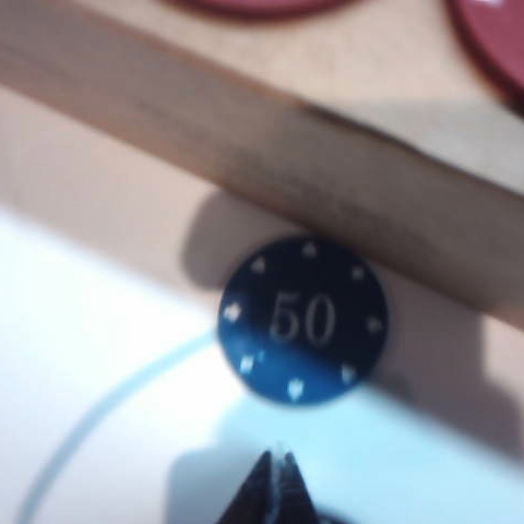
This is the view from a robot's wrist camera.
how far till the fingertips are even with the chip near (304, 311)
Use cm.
Approx. 2.9 centimeters
